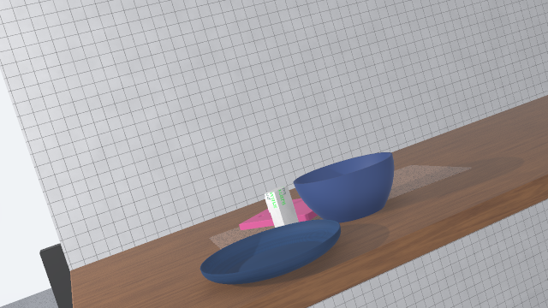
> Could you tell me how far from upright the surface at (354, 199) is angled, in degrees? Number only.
26
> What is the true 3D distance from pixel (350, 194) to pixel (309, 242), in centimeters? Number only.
8.8
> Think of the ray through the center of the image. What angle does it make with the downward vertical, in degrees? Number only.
85
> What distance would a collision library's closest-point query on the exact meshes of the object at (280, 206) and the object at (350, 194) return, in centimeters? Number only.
1.3
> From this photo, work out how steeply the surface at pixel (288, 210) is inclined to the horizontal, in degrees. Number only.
90
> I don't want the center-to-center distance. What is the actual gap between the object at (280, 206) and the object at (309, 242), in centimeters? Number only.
5.4
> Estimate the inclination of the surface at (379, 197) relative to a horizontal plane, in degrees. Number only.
58
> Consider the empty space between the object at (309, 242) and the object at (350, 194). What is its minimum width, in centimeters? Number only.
3.4
